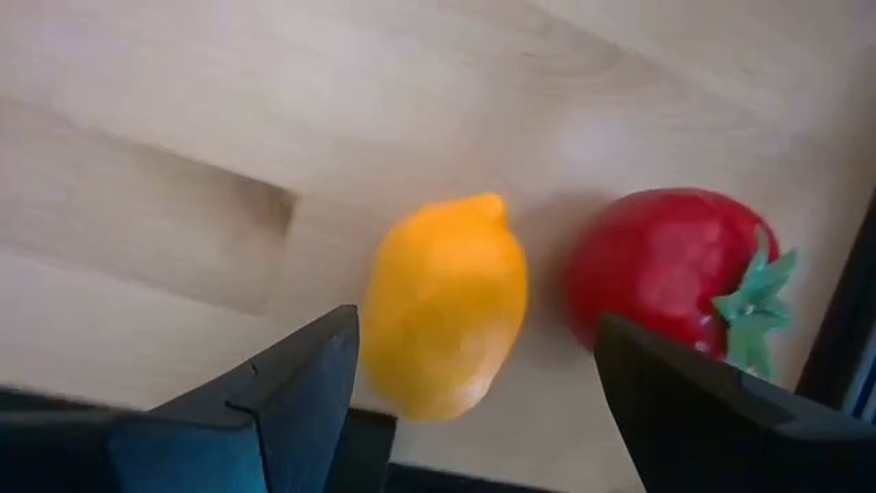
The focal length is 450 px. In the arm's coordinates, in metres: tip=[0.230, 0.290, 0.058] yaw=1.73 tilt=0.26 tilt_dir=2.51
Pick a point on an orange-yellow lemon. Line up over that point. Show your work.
Orange-yellow lemon: pixel (445, 322)
Spot straight below the gripper: (462, 298)
Error right in the picture ≈ -0.004 m
Error up in the picture ≈ -0.006 m
Picture right, in the arm's axes = (cos(yaw), sin(yaw)) = (cos(1.73), sin(1.73)) = (-0.159, 0.987)
Picture up, in the arm's axes = (-sin(yaw), cos(yaw)) = (-0.987, -0.159)
Move = error right × picture right + error up × picture up = -0.004 × (-0.159, 0.987) + (-0.006) × (-0.987, -0.159) = (0.007, -0.003) m
Target = tip + move = (0.230, 0.290) + (0.007, -0.003) = (0.237, 0.287) m
Length of the move = √(0.007² + (-0.003)²) = 0.008 m
Already lined up (within 0.02 m)? 0.008 < 0.02, so yes
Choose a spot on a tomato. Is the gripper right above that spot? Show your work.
Tomato: pixel (664, 267)
Spot straight below the gripper: (462, 298)
Error right in the picture ≈ 0.061 m
Error up in the picture ≈ 0.008 m
Picture right, in the arm's axes = (cos(yaw), sin(yaw)) = (cos(1.73), sin(1.73)) = (-0.159, 0.987)
Picture up, in the arm's axes = (-sin(yaw), cos(yaw)) = (-0.987, -0.159)
Move = error right × picture right + error up × picture up = 0.061 × (-0.159, 0.987) + 0.008 × (-0.987, -0.159) = (-0.018, 0.059) m
Target = tip + move = (0.230, 0.290) + (-0.018, 0.059) = (0.212, 0.349) m
Length of the move = √((-0.018)² + 0.059²) = 0.062 m
Lined up (within 0.02 m)? 0.062 ≥ 0.02, so no
